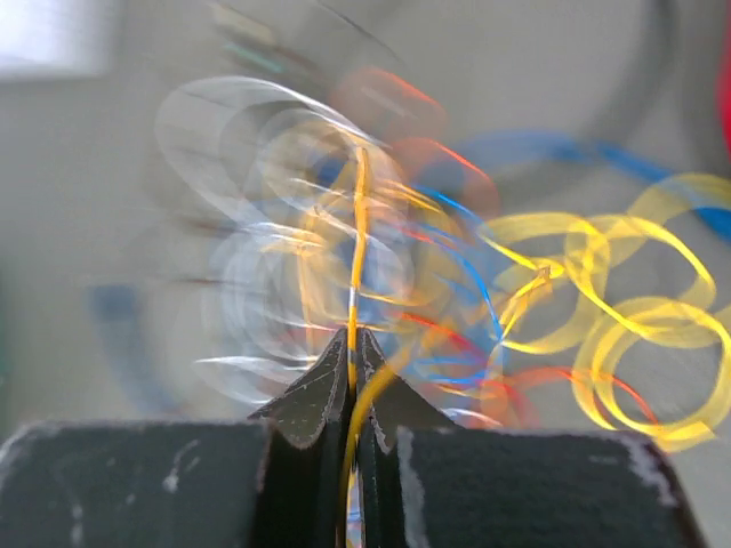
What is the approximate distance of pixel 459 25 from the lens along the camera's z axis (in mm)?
323

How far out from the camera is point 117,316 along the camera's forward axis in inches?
17.27

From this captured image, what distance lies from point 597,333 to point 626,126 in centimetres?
13.0

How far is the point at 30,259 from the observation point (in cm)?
50.1

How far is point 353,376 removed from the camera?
0.101 metres

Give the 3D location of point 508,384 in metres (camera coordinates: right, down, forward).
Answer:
(0.093, 0.069, 0.289)

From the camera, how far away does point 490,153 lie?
307 millimetres

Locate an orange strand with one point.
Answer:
[360, 218]

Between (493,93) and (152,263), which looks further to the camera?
(152,263)

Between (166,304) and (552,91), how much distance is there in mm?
363

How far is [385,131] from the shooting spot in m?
0.338

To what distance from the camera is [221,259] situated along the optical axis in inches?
15.45

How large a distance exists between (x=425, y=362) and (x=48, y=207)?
458 millimetres

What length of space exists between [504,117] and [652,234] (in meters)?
0.121

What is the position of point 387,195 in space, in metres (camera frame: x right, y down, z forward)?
(0.017, -0.061, 0.331)

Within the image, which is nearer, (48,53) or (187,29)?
(48,53)

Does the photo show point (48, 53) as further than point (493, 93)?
Yes

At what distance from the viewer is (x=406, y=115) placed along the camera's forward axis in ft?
1.095
